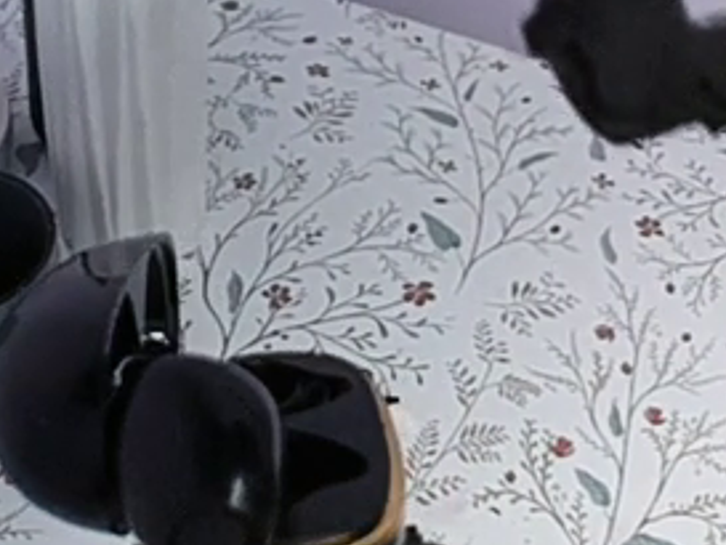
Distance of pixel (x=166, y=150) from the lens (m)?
0.420 meters.

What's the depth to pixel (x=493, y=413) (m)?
0.441 meters.

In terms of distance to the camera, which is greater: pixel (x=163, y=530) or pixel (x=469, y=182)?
Pixel (x=469, y=182).

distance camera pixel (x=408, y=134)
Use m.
0.582 meters.

